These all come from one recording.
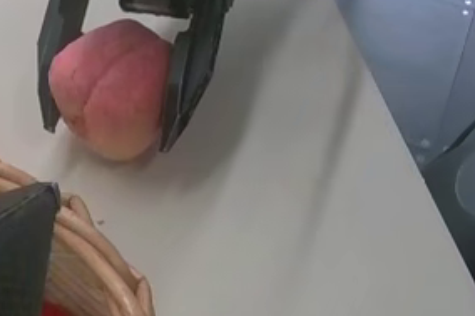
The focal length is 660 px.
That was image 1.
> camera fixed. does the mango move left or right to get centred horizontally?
Right.
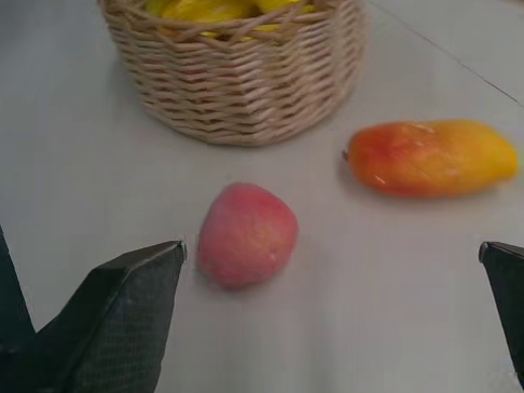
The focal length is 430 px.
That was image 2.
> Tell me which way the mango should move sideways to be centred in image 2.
Left.
